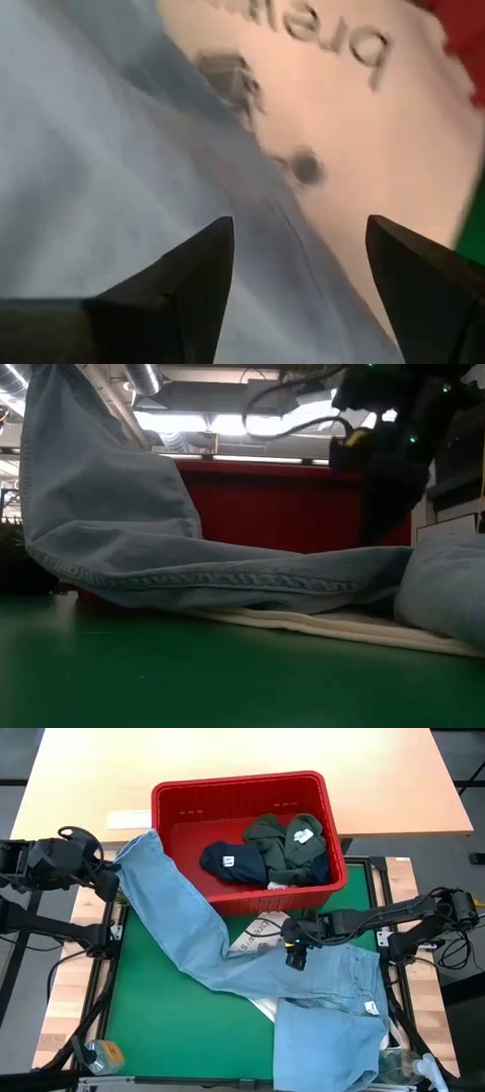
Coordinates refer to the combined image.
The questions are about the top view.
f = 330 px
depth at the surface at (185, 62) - 16.3 centimetres.
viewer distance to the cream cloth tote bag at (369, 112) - 16.9 centimetres.
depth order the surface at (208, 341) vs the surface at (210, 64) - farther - The surface at (210, 64).
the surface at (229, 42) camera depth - 17.3 centimetres.
